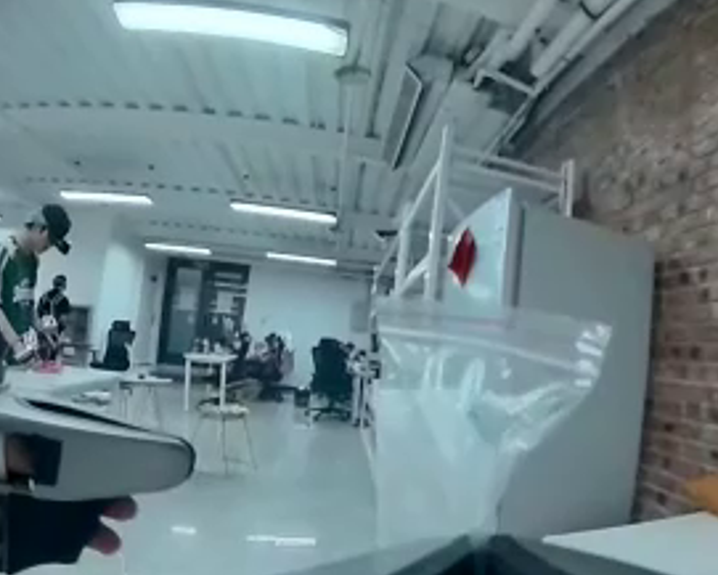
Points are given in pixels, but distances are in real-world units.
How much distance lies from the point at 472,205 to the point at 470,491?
77.23 inches

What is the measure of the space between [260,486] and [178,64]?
3.121 m

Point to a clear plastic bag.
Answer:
[464, 412]

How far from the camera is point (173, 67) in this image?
9.789 ft

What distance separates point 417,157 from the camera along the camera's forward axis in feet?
10.420

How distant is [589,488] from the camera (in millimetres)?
912

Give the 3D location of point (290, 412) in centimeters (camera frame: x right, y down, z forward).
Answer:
(-81.2, 137.2, 451.6)

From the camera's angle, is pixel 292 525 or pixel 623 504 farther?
pixel 292 525

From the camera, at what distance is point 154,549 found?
5.897 ft

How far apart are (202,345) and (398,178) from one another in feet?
9.722

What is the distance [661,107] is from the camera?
115.5cm

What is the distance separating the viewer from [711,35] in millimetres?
913

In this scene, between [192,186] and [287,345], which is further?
[192,186]

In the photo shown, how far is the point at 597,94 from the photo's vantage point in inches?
63.48

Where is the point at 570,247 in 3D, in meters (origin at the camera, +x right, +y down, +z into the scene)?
(0.564, -0.122, 0.986)

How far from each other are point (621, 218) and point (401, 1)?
5.508 ft

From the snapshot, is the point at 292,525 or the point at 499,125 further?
the point at 499,125

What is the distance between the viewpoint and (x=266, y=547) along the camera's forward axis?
1.940 metres
